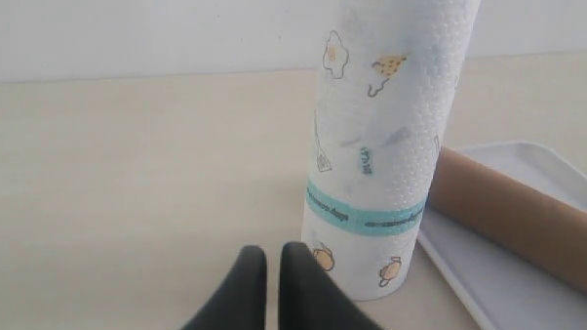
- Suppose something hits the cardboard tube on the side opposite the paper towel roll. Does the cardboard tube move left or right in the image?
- left
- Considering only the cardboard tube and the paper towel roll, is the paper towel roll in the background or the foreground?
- the foreground
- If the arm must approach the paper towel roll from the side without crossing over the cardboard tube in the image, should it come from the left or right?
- left
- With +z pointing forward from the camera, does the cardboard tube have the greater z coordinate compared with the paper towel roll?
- yes
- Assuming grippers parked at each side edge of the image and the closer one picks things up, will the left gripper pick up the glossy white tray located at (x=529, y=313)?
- no
